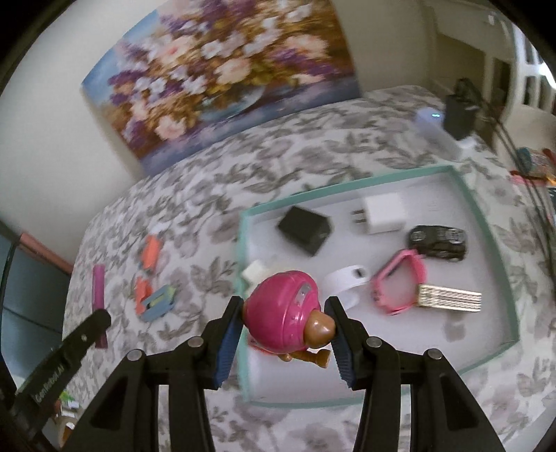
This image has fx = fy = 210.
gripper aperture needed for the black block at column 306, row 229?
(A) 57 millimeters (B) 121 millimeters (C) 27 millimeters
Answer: A
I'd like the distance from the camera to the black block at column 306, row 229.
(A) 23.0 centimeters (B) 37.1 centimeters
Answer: A
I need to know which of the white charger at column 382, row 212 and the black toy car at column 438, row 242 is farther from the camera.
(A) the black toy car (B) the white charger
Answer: B
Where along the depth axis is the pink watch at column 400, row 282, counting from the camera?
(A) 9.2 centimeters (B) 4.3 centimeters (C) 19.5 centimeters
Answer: C
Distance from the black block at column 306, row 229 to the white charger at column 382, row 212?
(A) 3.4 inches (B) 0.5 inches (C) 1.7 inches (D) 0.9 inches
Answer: A
